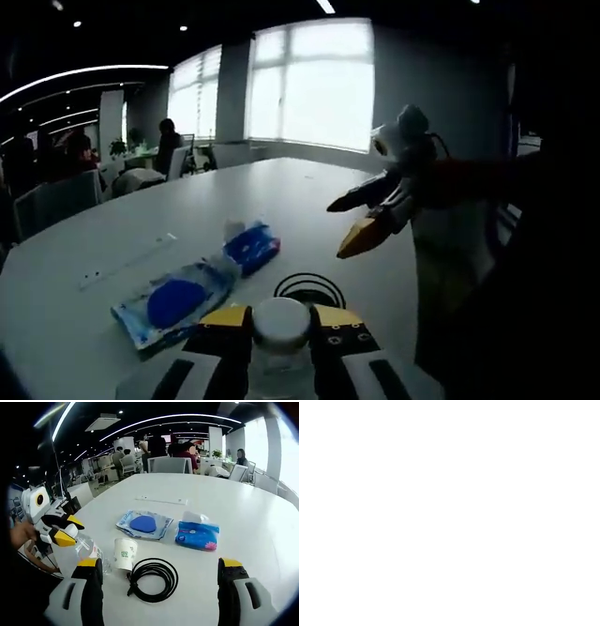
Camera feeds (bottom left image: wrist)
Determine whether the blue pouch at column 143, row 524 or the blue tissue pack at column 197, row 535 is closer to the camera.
It's the blue tissue pack.

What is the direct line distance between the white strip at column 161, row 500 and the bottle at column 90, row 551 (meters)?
Straight line: 0.432 m.

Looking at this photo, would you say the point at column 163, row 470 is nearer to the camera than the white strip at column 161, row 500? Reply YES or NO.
NO

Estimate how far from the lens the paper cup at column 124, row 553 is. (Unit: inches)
About 9.0 in from the camera.

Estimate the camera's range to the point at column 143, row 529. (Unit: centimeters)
It's 35.9 cm away.

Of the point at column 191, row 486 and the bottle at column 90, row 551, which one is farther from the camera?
The point at column 191, row 486.

